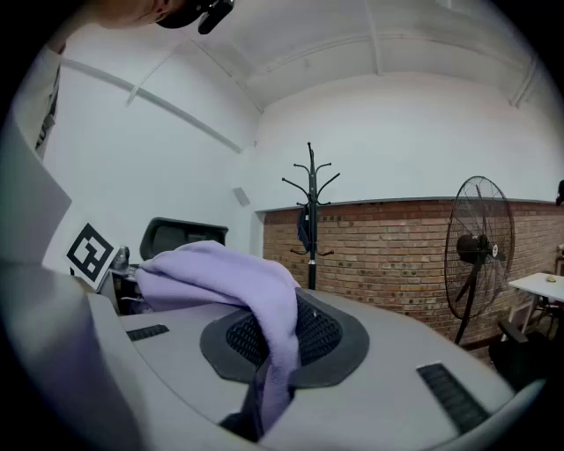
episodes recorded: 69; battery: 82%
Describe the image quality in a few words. Slightly soft, with fisheye distortion and dark corners
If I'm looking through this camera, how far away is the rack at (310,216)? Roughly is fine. Around 819 mm.
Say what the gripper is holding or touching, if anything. The gripper appears to be touching a light purple cloth.
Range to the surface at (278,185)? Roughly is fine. Around 1321 mm.
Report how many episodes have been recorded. 69 episodes
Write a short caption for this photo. Wrist-camera view of a room with a brick wall
